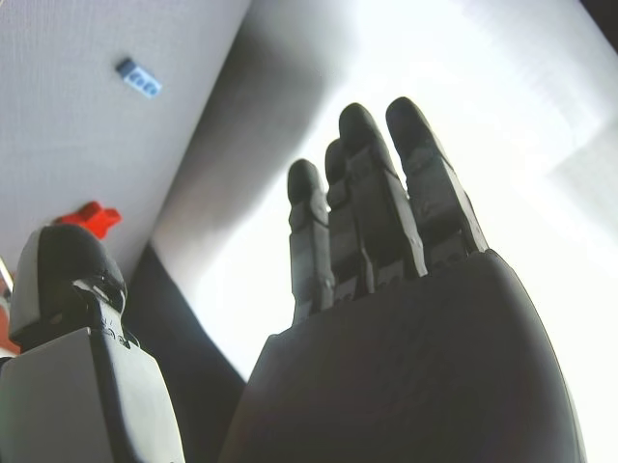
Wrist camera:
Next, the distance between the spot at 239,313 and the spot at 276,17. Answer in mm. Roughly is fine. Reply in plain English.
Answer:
The direct distance between the spot at 239,313 and the spot at 276,17 works out to 407mm.
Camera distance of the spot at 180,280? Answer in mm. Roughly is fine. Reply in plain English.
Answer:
Looking through the camera, the spot at 180,280 is about 551mm away.
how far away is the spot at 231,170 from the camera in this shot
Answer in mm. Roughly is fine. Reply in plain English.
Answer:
The spot at 231,170 appears at a camera distance of 424mm.
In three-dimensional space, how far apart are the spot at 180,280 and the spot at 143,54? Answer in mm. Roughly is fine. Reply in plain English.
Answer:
The distance separating the spot at 180,280 and the spot at 143,54 is roughly 381mm.
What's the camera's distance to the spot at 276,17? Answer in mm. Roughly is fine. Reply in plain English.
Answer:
The distance from the camera to the spot at 276,17 is 313mm.
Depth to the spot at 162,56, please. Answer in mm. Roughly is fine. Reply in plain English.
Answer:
The spot at 162,56 appears at a camera distance of 269mm.
